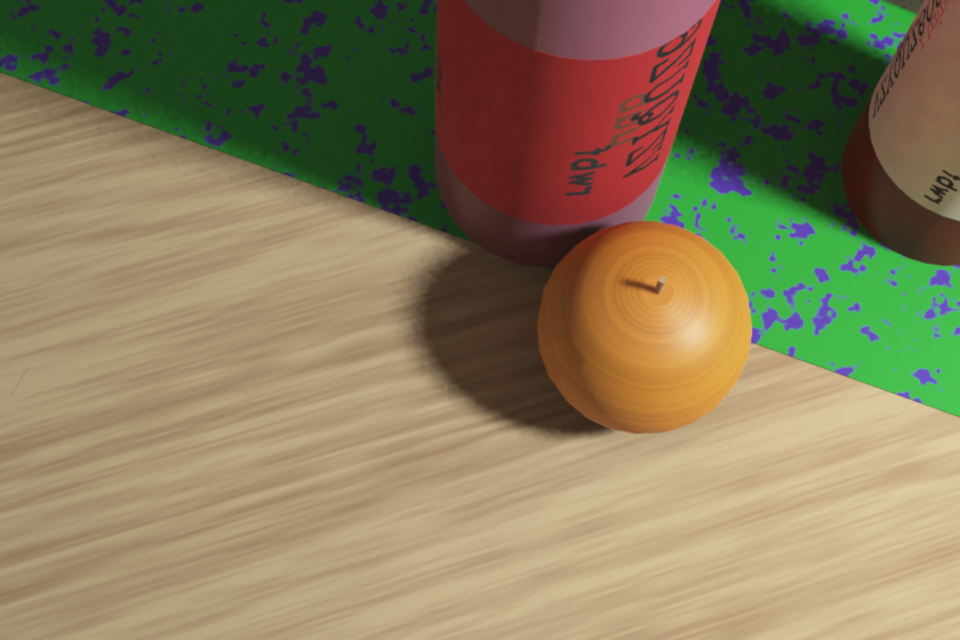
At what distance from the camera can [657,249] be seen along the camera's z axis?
1.672ft

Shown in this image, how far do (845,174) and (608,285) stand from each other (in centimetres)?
14.0

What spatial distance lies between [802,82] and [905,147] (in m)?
0.088

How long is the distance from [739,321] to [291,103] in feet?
0.668

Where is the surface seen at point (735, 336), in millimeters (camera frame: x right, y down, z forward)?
(86, 6, 510)

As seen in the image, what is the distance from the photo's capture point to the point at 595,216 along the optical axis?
0.539 meters

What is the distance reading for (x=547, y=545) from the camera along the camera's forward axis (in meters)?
0.542

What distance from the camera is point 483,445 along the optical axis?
21.81 inches

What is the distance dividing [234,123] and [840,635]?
0.299 m

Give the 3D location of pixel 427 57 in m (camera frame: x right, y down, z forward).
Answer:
(-0.021, -0.106, 0.609)

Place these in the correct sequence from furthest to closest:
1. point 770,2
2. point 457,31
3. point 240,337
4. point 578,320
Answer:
point 770,2
point 240,337
point 578,320
point 457,31

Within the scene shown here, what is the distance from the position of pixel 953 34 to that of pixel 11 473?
1.166 ft

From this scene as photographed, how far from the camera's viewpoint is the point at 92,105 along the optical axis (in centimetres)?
59.7

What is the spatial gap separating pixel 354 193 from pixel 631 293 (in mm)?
136

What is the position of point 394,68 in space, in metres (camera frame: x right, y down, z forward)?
(-0.034, -0.101, 0.607)

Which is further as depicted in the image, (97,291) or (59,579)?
(97,291)

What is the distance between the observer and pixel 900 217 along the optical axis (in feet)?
1.852

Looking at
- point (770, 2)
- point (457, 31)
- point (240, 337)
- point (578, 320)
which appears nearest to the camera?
point (457, 31)

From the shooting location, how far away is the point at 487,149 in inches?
19.91

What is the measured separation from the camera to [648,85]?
457 mm

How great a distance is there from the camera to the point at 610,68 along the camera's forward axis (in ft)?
1.440

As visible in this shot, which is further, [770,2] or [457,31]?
[770,2]

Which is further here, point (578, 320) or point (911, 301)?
point (911, 301)
